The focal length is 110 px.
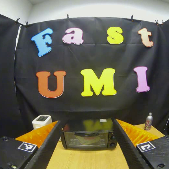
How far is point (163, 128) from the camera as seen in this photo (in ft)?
2.76

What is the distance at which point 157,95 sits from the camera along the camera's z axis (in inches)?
34.62

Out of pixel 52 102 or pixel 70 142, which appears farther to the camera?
pixel 52 102

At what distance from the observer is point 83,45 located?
96.6 centimetres

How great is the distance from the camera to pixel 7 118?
29.20 inches

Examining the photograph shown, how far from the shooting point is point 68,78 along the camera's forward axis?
3.153 feet

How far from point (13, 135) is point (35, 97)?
0.54 m

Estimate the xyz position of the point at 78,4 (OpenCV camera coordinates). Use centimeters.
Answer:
(-9.8, -121.0, 100.6)

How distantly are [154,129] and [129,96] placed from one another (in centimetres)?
43.1

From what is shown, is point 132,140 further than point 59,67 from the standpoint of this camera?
No

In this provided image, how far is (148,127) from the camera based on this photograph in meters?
0.64

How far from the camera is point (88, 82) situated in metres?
0.96

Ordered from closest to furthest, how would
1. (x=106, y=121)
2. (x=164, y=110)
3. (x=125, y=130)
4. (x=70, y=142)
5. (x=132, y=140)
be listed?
(x=132, y=140), (x=125, y=130), (x=70, y=142), (x=106, y=121), (x=164, y=110)

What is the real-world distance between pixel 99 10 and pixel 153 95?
1311 millimetres

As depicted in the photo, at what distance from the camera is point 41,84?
0.94 m

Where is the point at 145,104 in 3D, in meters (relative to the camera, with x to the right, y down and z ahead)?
(0.611, 0.241, 0.902)

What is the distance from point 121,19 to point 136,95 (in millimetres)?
981
